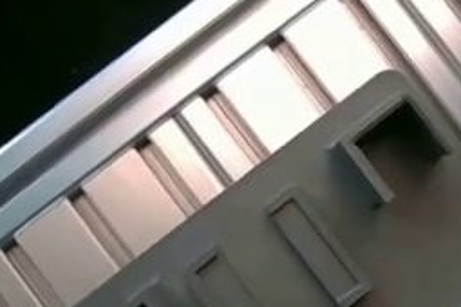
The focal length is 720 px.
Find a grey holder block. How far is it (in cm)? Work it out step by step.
Location: (295, 219)
Opposite edges: (277, 197), (358, 298)
Size in pixels = √((358 − 277)² + (298 − 197)²) = 129 px
Actual size ≈ 5.7 cm
Depth = focal length × actual size / size in pixels = 720 × 5.7 / 129 = 31.8 cm
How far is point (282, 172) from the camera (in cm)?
33.0
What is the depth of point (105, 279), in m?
0.335
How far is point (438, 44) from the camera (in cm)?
34.0
